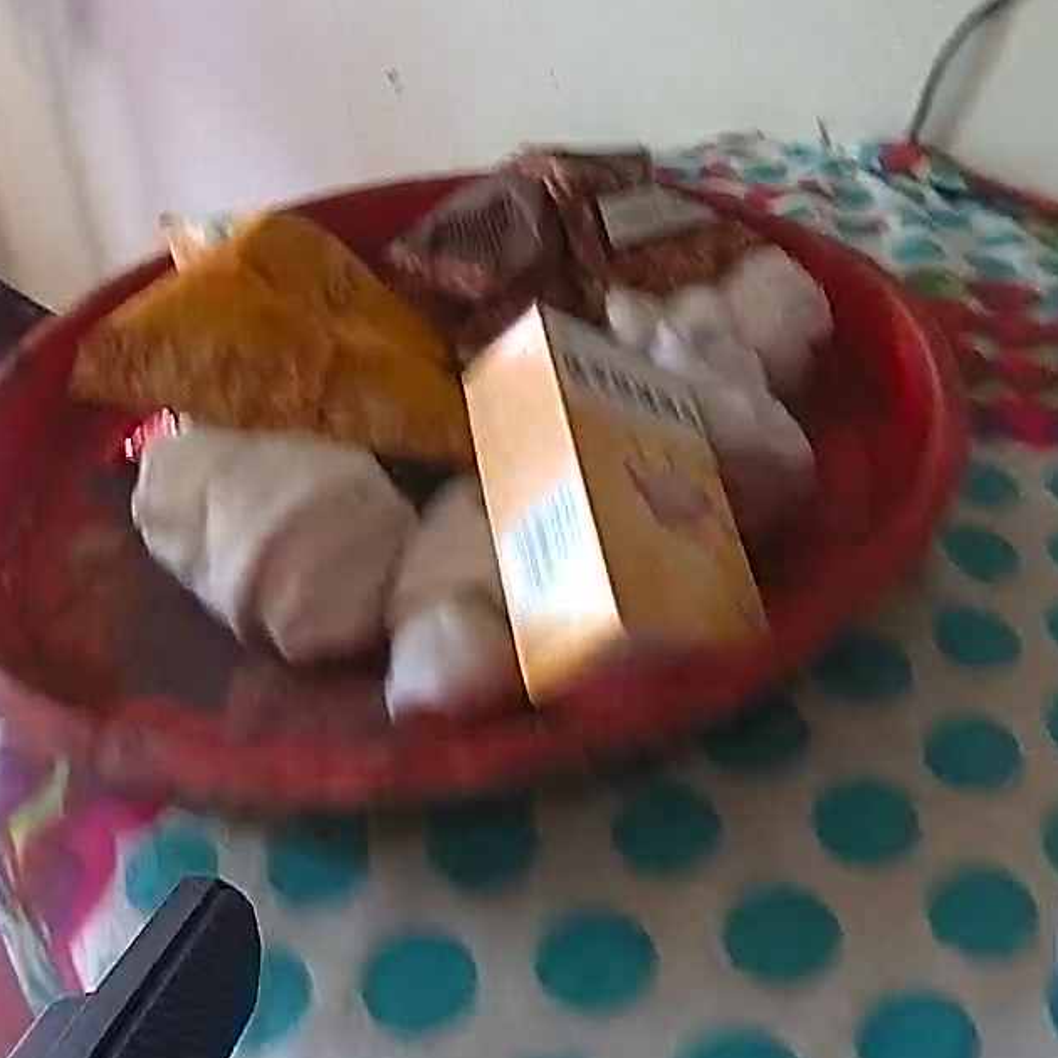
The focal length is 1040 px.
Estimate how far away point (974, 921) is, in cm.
20.2
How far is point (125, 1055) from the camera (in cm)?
7.5
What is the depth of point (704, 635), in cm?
20.9
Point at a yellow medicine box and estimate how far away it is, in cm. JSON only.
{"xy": [612, 523], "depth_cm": 20.6}
